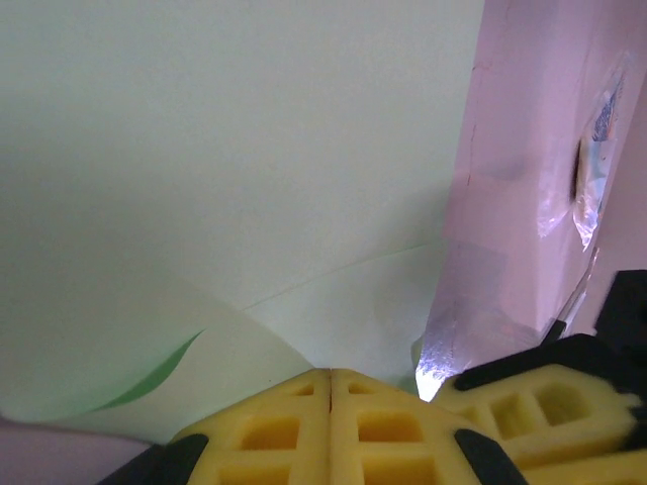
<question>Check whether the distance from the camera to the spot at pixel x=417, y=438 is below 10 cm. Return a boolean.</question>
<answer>true</answer>
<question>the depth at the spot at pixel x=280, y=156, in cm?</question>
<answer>6.5</answer>
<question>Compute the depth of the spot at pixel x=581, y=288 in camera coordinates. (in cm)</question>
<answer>53.8</answer>
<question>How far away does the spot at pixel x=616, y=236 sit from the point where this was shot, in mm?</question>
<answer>550</answer>
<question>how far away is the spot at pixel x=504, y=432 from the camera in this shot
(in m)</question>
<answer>0.094</answer>
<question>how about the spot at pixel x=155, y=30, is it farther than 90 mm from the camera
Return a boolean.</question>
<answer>false</answer>
